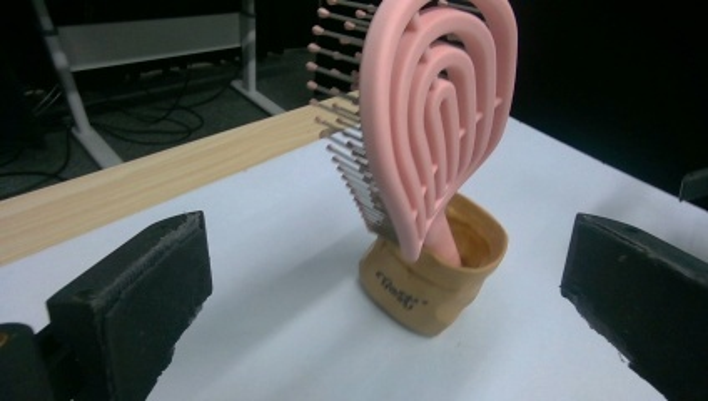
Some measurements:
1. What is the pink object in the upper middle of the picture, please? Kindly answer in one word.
Hairbrush
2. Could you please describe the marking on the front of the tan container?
It has dark, stylised lettering printed on its front.
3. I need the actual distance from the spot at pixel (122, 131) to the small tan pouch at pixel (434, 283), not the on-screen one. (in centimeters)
162.4
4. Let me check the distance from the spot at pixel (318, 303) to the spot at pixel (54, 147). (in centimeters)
153.9
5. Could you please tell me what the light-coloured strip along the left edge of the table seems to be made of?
It seems to be made of wood.
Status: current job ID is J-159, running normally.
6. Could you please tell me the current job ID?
It is J-159.
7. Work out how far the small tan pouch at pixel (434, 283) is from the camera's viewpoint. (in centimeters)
21.7
